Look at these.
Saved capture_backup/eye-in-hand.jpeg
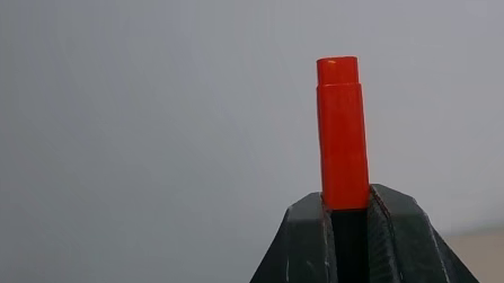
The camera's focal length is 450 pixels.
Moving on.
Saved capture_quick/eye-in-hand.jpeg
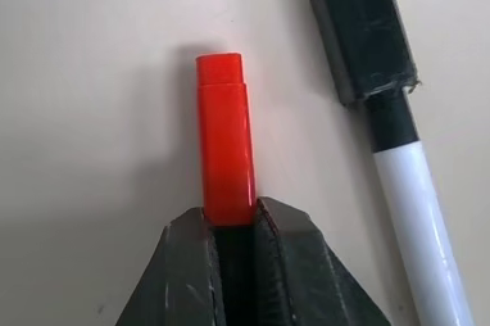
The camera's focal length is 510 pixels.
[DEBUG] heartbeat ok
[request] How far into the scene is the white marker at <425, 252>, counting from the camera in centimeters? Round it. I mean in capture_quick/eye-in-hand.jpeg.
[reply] 10
